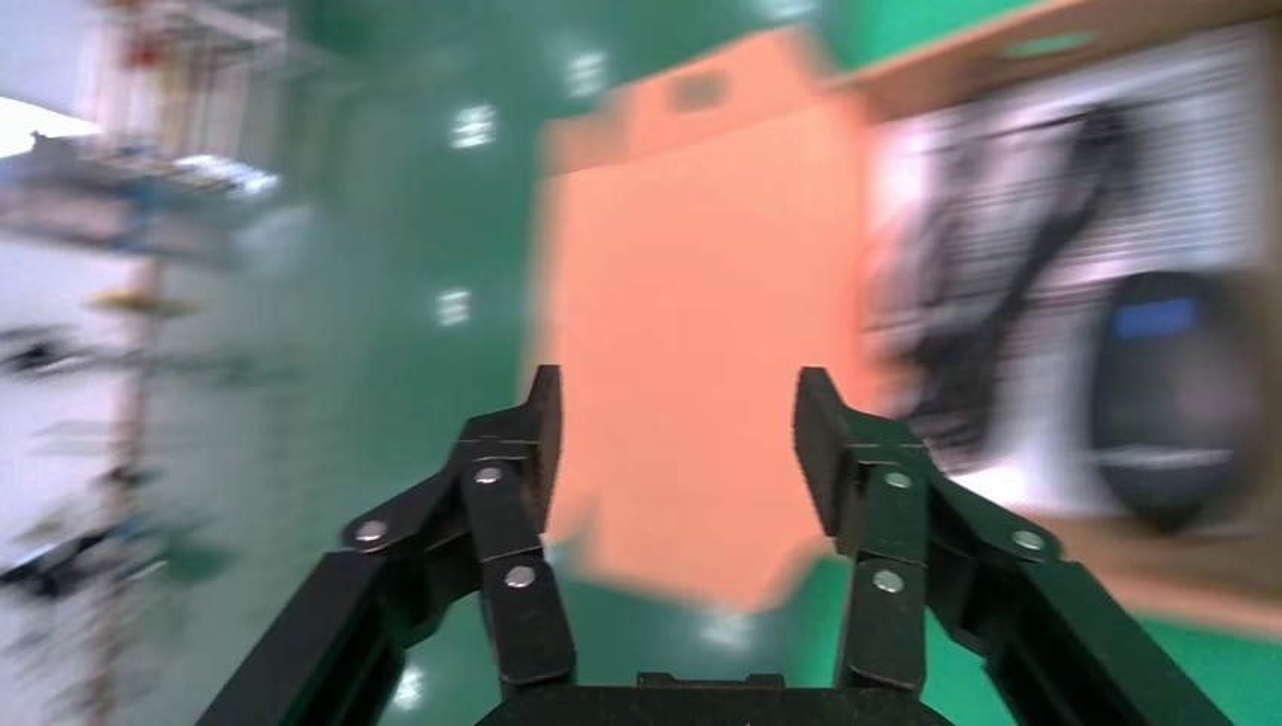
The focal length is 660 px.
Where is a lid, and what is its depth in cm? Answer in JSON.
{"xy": [681, 347], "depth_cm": 46.8}
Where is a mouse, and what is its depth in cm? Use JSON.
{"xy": [1172, 395], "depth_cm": 27.0}
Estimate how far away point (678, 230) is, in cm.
48.3
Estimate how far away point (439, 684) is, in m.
0.680
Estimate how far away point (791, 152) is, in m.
0.415
